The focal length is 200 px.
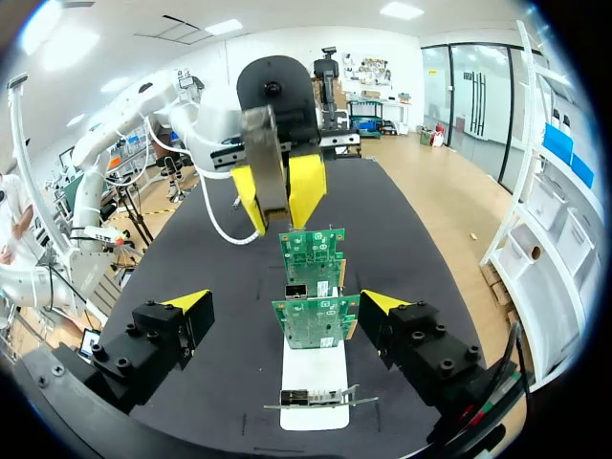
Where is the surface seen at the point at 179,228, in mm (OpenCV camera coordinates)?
(-316, 13, 495)

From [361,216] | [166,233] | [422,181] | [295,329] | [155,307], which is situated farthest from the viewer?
[422,181]

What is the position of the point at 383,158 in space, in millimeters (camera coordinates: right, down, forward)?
(1255, -905, 2514)

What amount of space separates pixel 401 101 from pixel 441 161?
5.863ft

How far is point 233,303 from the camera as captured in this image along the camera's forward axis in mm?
300

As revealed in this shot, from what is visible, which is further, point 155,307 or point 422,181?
point 422,181

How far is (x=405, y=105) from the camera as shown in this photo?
125.47 inches

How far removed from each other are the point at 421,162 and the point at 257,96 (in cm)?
296.4

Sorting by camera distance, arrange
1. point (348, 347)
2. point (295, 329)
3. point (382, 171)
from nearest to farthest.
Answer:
point (295, 329), point (348, 347), point (382, 171)

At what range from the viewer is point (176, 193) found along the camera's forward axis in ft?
8.236

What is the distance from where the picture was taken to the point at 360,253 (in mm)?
354

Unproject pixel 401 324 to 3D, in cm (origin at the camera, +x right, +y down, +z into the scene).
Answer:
(4.1, 3.8, 6.2)

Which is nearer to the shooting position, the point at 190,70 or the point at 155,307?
the point at 155,307

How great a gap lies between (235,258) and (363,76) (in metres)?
4.174

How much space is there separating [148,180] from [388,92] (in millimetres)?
5113

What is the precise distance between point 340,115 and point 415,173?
1.188 m

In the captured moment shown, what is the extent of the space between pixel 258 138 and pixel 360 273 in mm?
300

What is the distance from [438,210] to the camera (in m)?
1.512

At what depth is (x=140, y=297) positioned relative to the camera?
0.311 meters

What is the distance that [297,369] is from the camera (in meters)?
0.204

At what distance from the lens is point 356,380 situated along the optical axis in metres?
0.184

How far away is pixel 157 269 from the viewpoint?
377 mm
